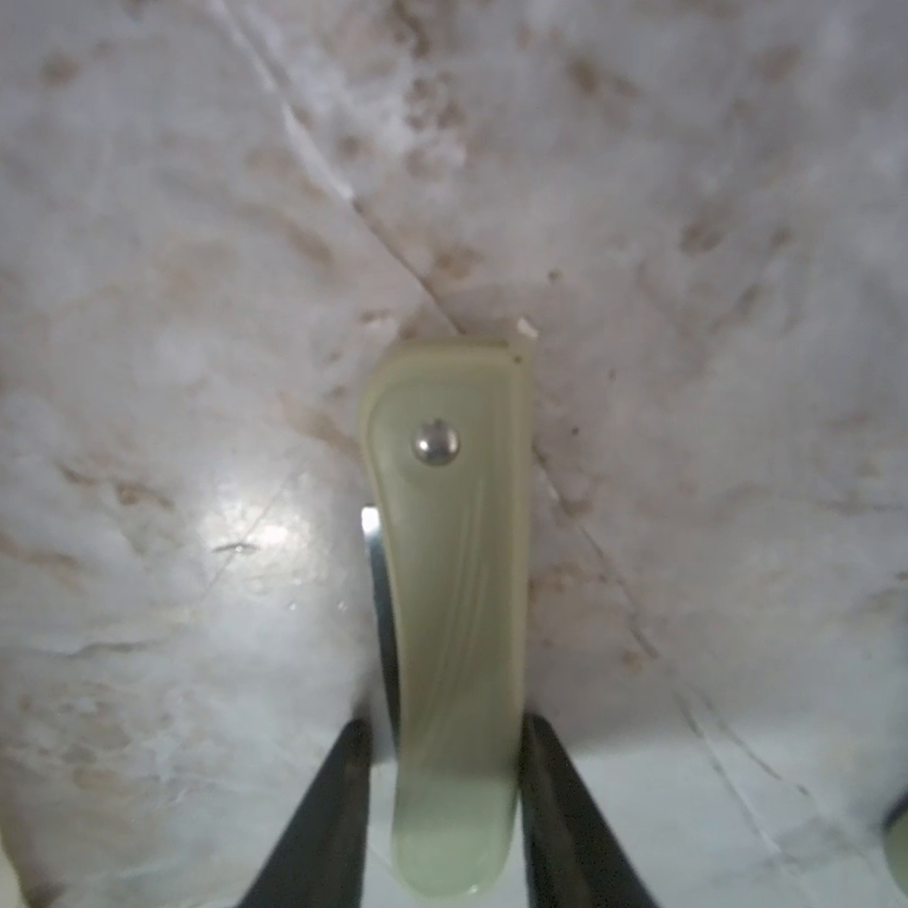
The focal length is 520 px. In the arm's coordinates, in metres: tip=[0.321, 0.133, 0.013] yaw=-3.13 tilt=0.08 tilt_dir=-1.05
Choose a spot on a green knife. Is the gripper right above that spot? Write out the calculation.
Green knife: at (450, 556)
Spot straight below the gripper: (451, 749)
Gap right in the picture: about 0.000 m
Gap up in the picture: about 0.044 m
Picture right, in the arm's axes = (cos(yaw), sin(yaw)) = (cos(-3.13), sin(-3.13)) = (-1.000, -0.012)
Picture up, in the arm's axes = (-sin(yaw), cos(yaw)) = (0.012, -1.000)
Move = gap right * picture right + gap up * picture up = 0.000 * (-1.000, -0.012) + 0.044 * (0.012, -1.000) = (0.001, -0.044) m
New position = tip + move = (0.321, 0.133) + (0.001, -0.044) = (0.322, 0.089) m
Length of the move = sqrt(0.001^2 + (-0.044)^2) = 0.044 m
Lined up (within 0.02 m)? 0.044 >= 0.02, so no
